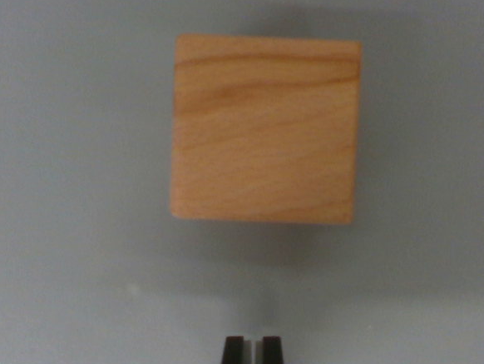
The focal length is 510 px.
Operator: Given the spot at pixel (448,125) and the light wooden cube at (264,129), return the one farther from the camera.
(A) the light wooden cube at (264,129) (B) the spot at pixel (448,125)
Robot: (B) the spot at pixel (448,125)
Operator: How far is the spot at pixel (334,359) from where the picture was taken?
(A) 1.7cm (B) 7.7cm (C) 3.6cm (D) 16.4cm
Robot: (D) 16.4cm
Operator: So how much further back is the spot at pixel (390,80) than the spot at pixel (245,207), then?
(A) 4.2cm (B) 2.2cm
Robot: (A) 4.2cm
Operator: From this vantage point, how far off is the spot at pixel (391,340)?
(A) 25.0cm (B) 16.4cm (C) 10.8cm
Robot: (B) 16.4cm
Operator: How far into the scene is the spot at pixel (30,49), counting from the camera?
(A) 3.4cm (B) 9.6cm (C) 16.1cm (D) 5.7cm
Robot: (C) 16.1cm
Operator: How far from the camera would you say the spot at pixel (464,250) is?
(A) 16.4cm (B) 7.7cm
Robot: (A) 16.4cm
Operator: Measure how far the light wooden cube at (264,129) and the spot at pixel (30,49) are from each other.
(A) 8.7cm (B) 4.5cm
Robot: (A) 8.7cm
Operator: How far does the spot at pixel (334,359) sit from the spot at pixel (448,125)?
(A) 8.4cm (B) 13.8cm
Robot: (A) 8.4cm
